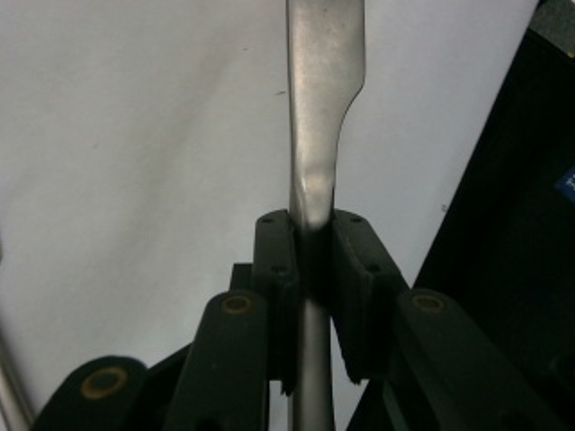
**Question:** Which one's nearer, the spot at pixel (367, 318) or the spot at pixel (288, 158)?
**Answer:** spot at pixel (367, 318)

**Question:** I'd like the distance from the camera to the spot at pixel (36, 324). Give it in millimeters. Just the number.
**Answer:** 137

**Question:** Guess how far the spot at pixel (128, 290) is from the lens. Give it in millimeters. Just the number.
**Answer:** 145

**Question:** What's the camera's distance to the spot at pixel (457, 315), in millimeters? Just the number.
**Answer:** 65

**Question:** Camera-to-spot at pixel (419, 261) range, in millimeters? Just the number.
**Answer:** 178

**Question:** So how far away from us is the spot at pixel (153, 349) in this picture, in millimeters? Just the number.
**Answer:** 147

